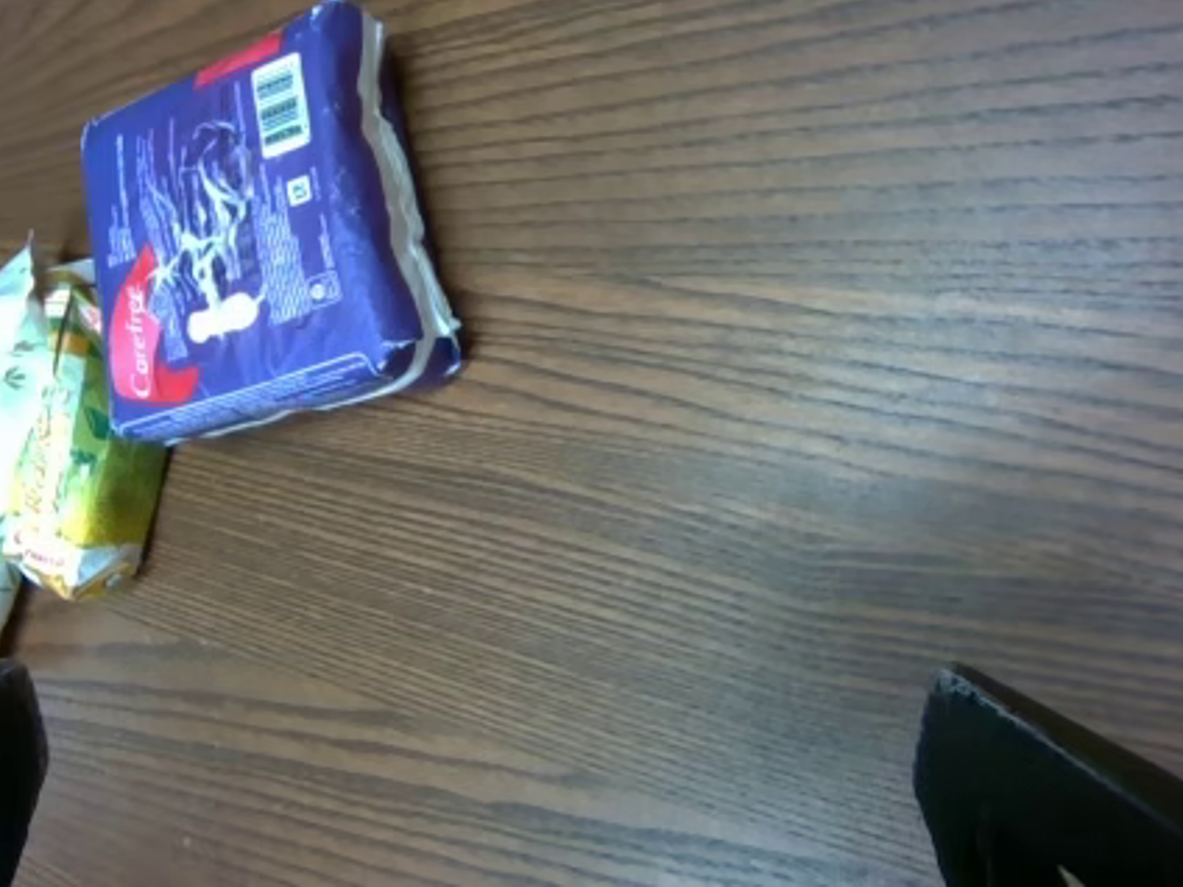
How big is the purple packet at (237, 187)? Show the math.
True size ≈ 12.3 cm
Edge pixels: (207, 67), (294, 411)
Size in the image = √((294 − 207)² + (411 − 67)²) = 355 px
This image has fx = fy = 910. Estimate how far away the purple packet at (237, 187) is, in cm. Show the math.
Distance = focal length × true size ÷ size in the image = 910 × 12.3 ÷ 355 = 31.5 cm
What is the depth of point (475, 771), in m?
0.314
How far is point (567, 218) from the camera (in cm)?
31.0
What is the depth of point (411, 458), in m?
0.333
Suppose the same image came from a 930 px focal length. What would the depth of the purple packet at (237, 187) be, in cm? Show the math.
Distance = focal length × true size ÷ size in the image = 930 × 12.3 ÷ 355 = 32.2 cm
